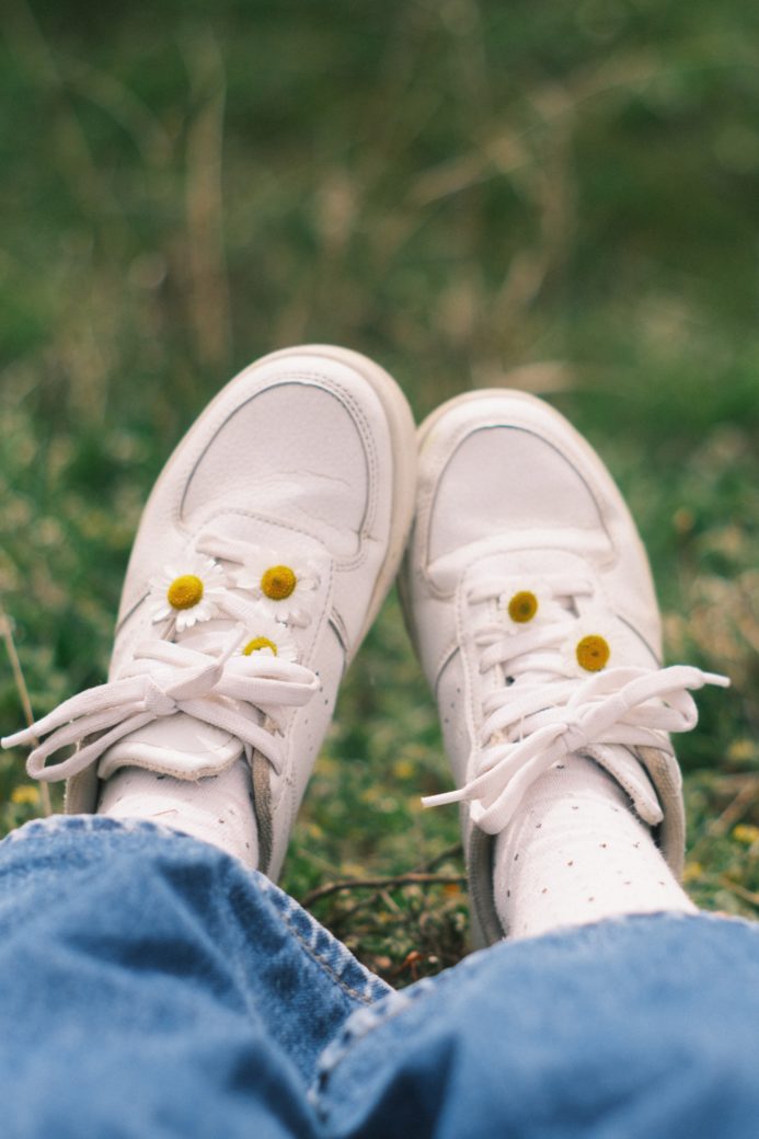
Query: How far do you reckon the shoelace bow at [567, 709] is from the white sneaker at [538, 622]? (in millimetres) Leave out the unit.
Result: 69
Query: What's the minimum gripper opening that fits around the white sneaker at [538, 622]? (in millimetres) Leave out the unit.
Result: 101
Query: Between the shoe tongue at [173, 748] and the chamomile flower on shoe at [187, 593], how far is it? (in millimetres) Leave out the unit.
Result: 73
Query: Longest visible extent of the shoelace bow at [567, 709]? (in millimetres) Leave out the unit.
Result: 123
Query: Could you tell me the width of the chamomile flower on shoe at [187, 593]? (in millimetres) Leave out the unit.
Result: 33
